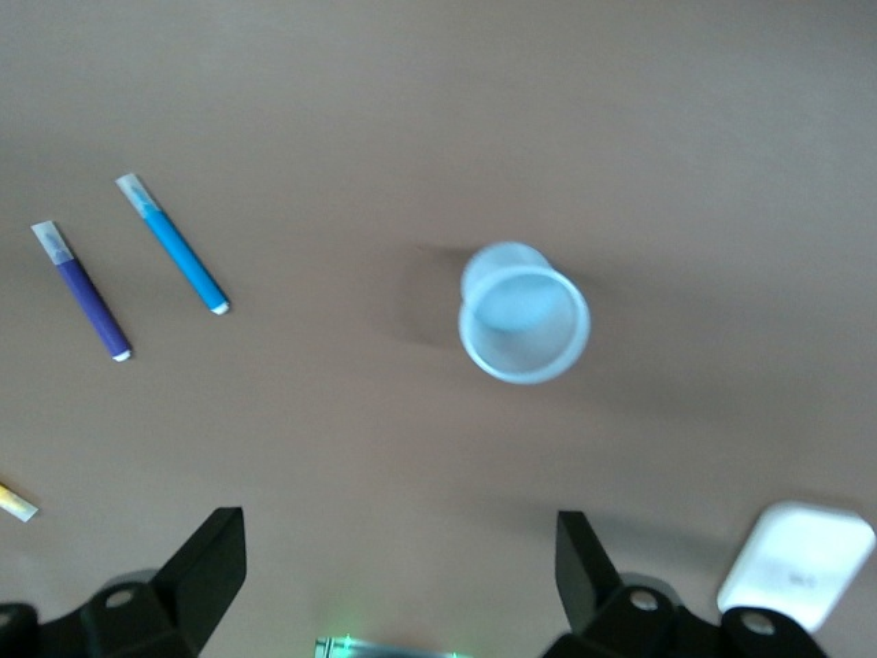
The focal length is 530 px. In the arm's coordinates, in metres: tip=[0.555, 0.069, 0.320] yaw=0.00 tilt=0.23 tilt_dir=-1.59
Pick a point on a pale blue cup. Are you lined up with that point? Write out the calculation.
Pale blue cup: pixel (525, 318)
Where the gripper would land: (426, 273)
Gap right in the image: about 0.088 m
Gap up in the image: about -0.042 m
Image right, in the arm's axes = (cos(yaw), sin(yaw)) = (cos(0.00), sin(0.00)) = (1.000, 0.000)
Image up, in the arm's axes = (-sin(yaw), cos(yaw)) = (0.000, 1.000)
Move = gap right * image right + gap up * image up = 0.088 * (1.000, 0.000) + (-0.042) * (0.000, 1.000) = (0.088, -0.042) m
Goal = tip + move = (0.555, 0.069) + (0.088, -0.042) = (0.643, 0.027) m
Distance to move = sqrt(0.088^2 + (-0.042)^2) = 0.098 m
Lined up (within 0.02 m)? 0.098 >= 0.02, so no
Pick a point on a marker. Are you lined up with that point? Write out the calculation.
Marker: pixel (129, 184)
Where the gripper would land: (426, 273)
Gap right in the image: about -0.242 m
Gap up in the image: about 0.081 m
Image right, in the arm's axes = (cos(yaw), sin(yaw)) = (cos(0.00), sin(0.00)) = (1.000, 0.000)
Image up, in the arm's axes = (-sin(yaw), cos(yaw)) = (0.000, 1.000)
Move = gap right * image right + gap up * image up = -0.242 * (1.000, 0.000) + 0.081 * (0.000, 1.000) = (-0.242, 0.081) m
Goal = tip + move = (0.555, 0.069) + (-0.242, 0.081) = (0.313, 0.150) m
Distance to move = sqrt((-0.242)^2 + 0.081^2) = 0.255 m
Lined up (within 0.02 m)? 0.255 >= 0.02, so no
